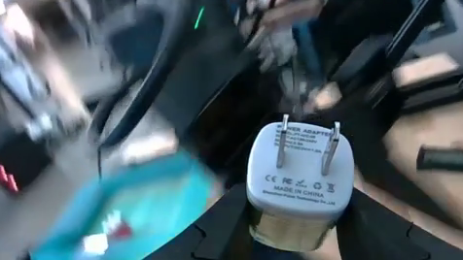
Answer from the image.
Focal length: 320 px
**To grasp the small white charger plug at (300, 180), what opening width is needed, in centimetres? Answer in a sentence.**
From the image, the width of the small white charger plug at (300, 180) is estimated at 2.9 centimetres.

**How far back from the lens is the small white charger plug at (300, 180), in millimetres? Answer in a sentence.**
Relative to the camera, the small white charger plug at (300, 180) sits at a depth of 85 millimetres.

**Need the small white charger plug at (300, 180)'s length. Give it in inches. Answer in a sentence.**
A ruler laid along the small white charger plug at (300, 180) would read about 1.6 inches.

